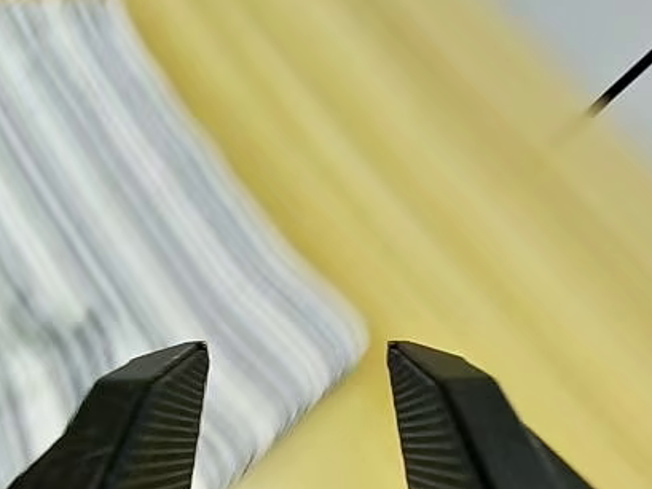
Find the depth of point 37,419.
Around 14.6 cm.
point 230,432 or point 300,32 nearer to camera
The closer one is point 230,432.
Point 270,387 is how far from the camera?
Roughly 19.2 cm.
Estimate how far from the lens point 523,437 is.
It's roughly 6.2 cm from the lens.
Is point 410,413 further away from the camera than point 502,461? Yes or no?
Yes
